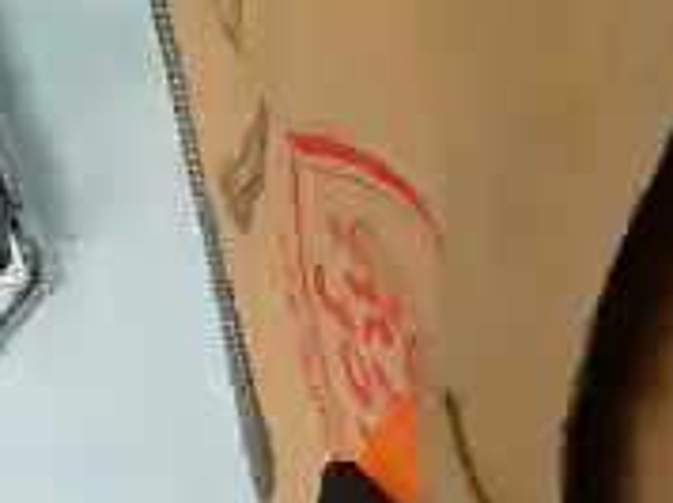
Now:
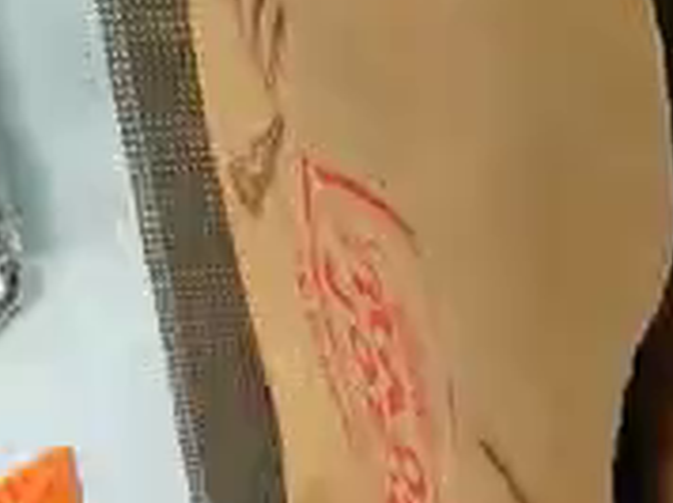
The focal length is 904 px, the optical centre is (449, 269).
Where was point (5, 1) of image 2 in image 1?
out of view
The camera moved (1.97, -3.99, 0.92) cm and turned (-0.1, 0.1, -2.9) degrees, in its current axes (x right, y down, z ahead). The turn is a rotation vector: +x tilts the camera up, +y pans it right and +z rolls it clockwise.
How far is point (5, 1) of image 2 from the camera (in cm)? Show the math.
In image 1: out of view, so can't triangulate
Depth by eye ≈ 98.9 cm
